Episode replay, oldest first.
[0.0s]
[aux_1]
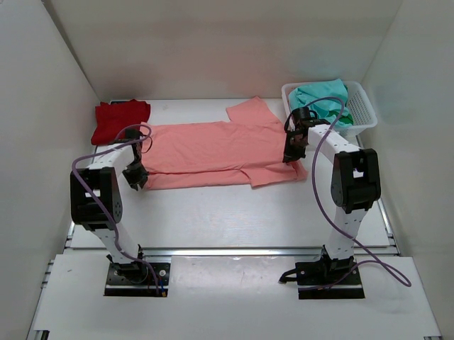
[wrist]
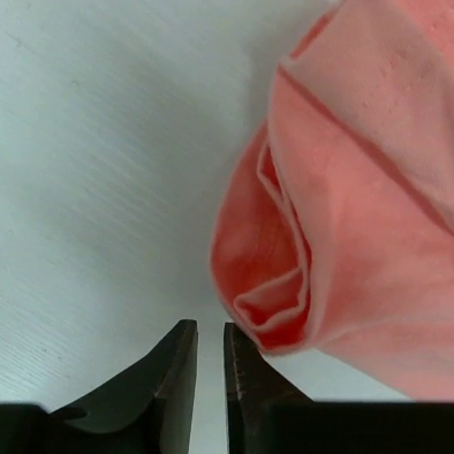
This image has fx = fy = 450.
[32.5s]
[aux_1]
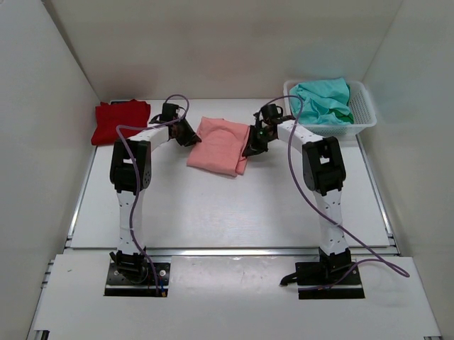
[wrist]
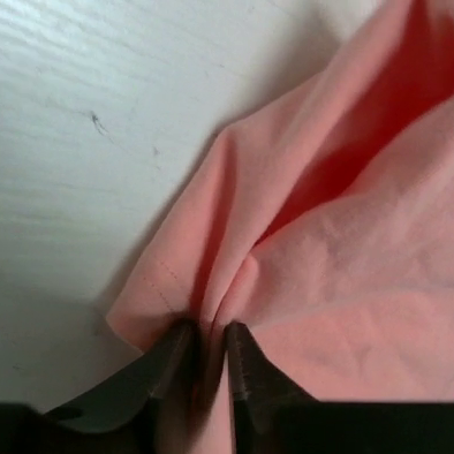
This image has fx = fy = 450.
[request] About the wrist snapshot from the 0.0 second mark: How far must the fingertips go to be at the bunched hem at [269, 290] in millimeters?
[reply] About 24 millimeters.
